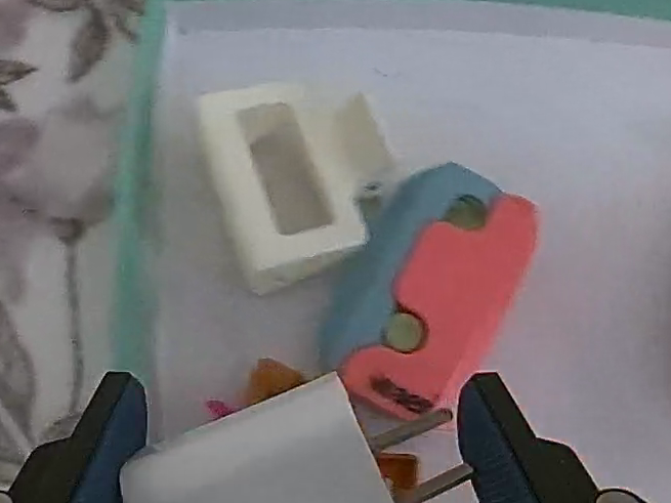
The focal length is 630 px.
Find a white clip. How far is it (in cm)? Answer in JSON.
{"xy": [296, 164], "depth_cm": 16.9}
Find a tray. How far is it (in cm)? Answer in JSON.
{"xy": [575, 94], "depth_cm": 20.3}
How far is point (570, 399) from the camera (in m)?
0.174
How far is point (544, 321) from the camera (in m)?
0.181
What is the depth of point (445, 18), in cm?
20.4
